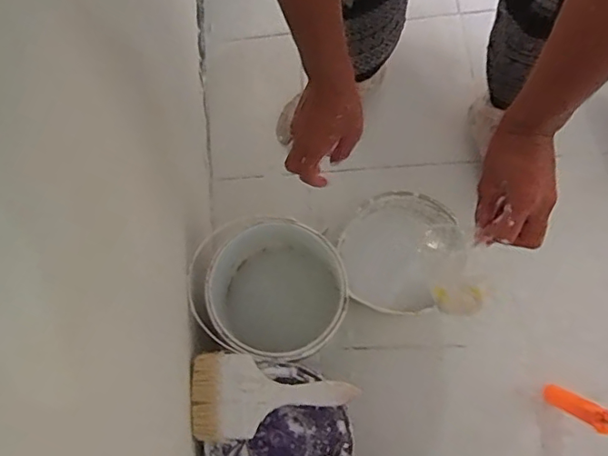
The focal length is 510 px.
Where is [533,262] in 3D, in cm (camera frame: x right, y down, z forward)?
(34.9, 5.1, 85.3)

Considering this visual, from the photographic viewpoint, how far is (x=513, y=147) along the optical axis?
1.663ft

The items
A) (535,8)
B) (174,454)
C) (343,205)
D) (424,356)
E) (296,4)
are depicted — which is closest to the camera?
(296,4)

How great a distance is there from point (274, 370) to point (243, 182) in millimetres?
393

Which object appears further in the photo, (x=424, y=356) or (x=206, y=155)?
(x=206, y=155)

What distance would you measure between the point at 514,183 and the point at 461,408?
1.374 ft

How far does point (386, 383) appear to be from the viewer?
0.817 metres

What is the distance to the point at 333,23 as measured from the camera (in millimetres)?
477

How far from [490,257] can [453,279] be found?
8.1 cm

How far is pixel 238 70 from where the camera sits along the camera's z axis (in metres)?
1.026

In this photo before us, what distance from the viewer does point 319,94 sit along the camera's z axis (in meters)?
0.543

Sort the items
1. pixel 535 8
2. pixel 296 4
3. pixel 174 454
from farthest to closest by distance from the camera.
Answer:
pixel 535 8 → pixel 174 454 → pixel 296 4

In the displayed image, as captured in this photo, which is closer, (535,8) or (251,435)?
(251,435)

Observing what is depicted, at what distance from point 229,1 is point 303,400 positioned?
0.845m

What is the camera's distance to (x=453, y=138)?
0.932 m

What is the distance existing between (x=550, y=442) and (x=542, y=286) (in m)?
0.223

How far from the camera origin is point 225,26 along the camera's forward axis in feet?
3.377

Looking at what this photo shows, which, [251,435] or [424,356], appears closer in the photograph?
[251,435]

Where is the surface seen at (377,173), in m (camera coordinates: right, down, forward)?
(0.125, -0.097, 0.927)

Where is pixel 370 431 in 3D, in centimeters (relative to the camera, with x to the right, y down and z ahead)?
(9.3, 30.3, 79.4)

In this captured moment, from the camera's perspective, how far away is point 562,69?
45.6 centimetres

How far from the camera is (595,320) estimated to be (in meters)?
0.844

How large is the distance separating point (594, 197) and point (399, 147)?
0.317 meters
